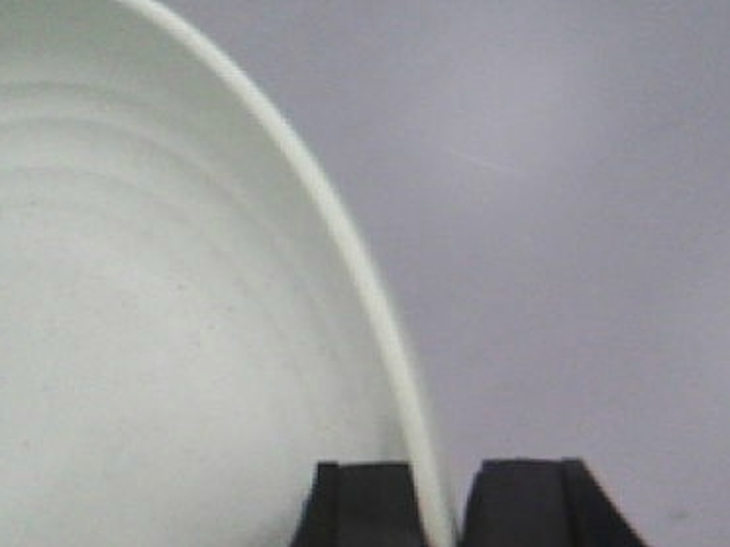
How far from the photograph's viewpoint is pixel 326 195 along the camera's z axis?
5.03 inches

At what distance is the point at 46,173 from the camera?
166mm

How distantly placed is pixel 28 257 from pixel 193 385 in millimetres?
38

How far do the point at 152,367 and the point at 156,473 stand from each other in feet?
0.054

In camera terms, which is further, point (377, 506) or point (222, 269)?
point (222, 269)

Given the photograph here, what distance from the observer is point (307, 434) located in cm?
14.4

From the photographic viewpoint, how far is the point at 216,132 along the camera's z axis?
145 mm

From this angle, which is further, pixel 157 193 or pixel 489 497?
pixel 157 193

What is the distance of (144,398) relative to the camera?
0.158 metres

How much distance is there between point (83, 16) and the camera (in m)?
0.153

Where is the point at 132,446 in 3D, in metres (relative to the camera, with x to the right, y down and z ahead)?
(-0.037, 0.027, 0.158)

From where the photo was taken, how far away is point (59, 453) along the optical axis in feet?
0.539

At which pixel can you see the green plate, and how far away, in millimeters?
(57,377), 165 millimeters

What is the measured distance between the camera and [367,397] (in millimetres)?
136

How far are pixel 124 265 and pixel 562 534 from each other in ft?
0.299

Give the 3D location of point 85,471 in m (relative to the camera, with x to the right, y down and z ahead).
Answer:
(-0.045, 0.032, 0.162)

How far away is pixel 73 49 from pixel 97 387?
0.054 metres

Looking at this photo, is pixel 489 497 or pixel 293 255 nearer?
pixel 489 497
